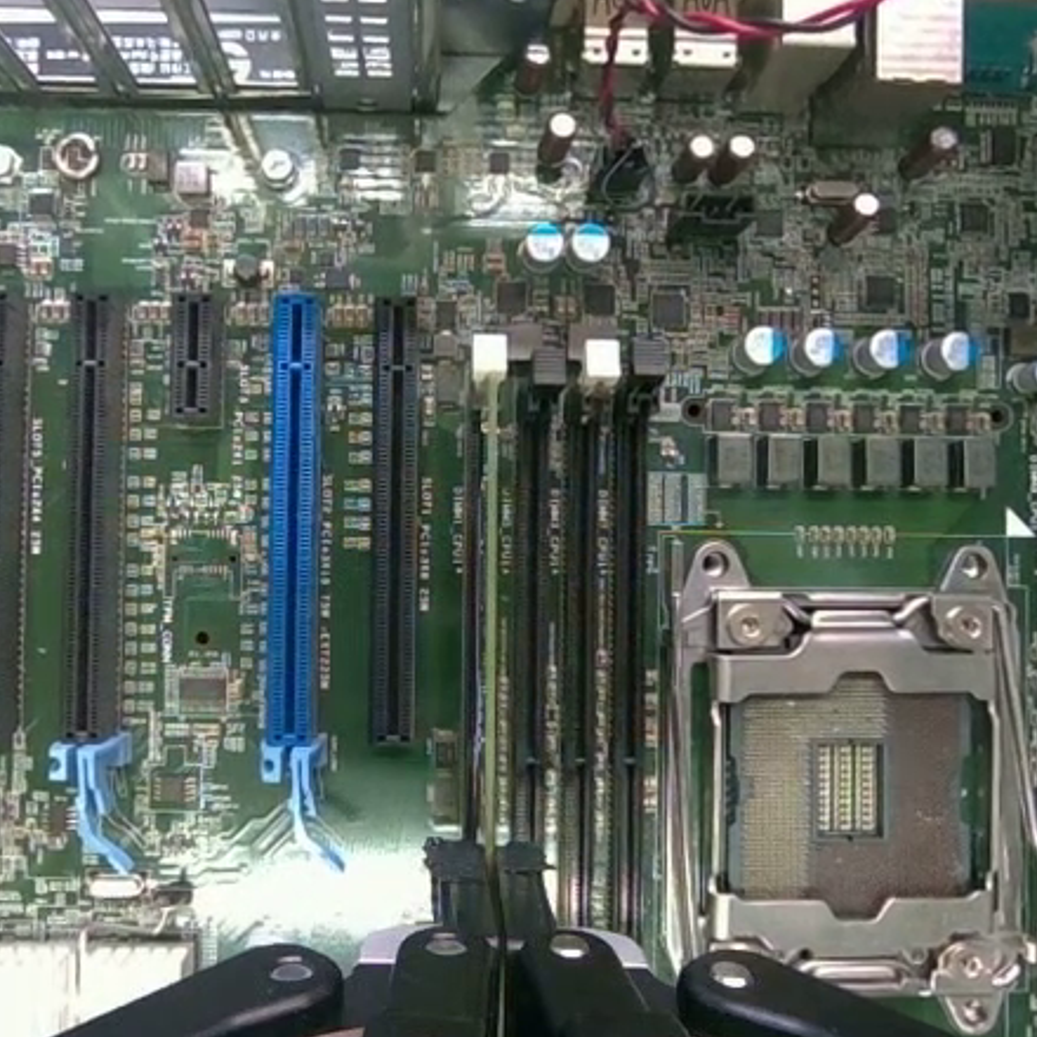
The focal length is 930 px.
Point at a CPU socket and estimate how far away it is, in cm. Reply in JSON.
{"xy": [849, 793], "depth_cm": 19.2}
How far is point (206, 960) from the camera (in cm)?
19.0
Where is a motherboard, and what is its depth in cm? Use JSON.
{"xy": [314, 498], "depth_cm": 18.8}
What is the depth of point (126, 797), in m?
0.191
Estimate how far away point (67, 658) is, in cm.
18.8
